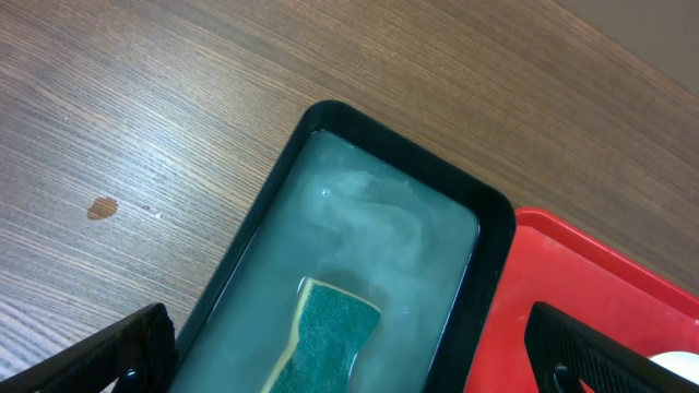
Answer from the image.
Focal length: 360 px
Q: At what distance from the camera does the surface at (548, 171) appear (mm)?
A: 350 mm
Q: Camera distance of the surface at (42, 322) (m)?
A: 0.228 m
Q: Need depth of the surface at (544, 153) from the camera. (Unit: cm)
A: 35.4 cm
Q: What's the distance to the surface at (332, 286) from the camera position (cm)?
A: 27.4 cm
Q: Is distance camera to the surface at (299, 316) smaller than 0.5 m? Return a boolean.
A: true
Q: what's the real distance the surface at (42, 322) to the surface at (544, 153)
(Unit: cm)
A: 43.3 cm
